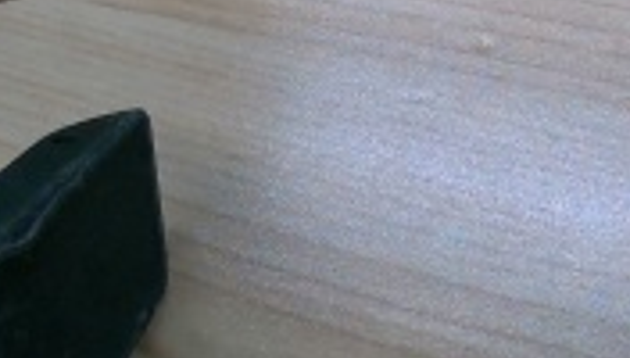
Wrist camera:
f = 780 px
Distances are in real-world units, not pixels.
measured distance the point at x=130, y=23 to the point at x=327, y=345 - 0.058 meters
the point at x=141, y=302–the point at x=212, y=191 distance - 0.021 meters
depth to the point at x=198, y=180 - 0.110 meters
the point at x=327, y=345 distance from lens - 0.099 meters
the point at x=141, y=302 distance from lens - 0.093 meters
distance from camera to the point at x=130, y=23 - 0.122 meters
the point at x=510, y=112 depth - 0.108 meters
